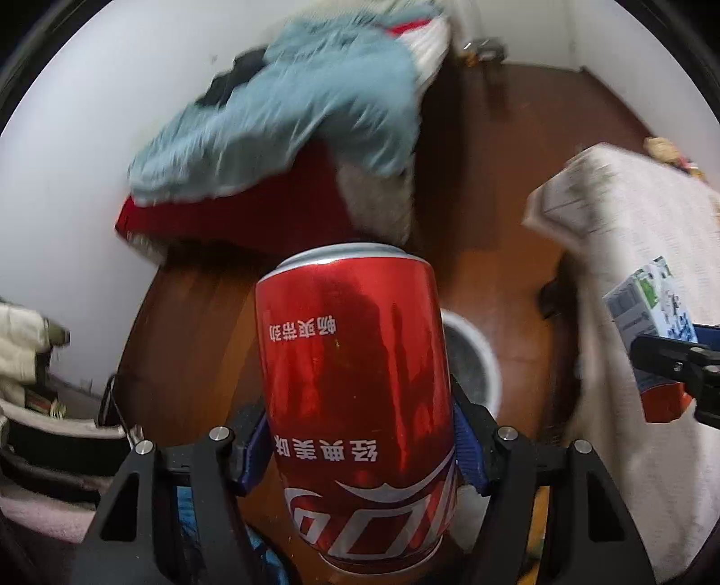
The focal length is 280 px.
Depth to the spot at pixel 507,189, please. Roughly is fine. 788 mm.
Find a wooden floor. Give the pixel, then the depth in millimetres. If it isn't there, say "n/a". 189,324, 1051 mm
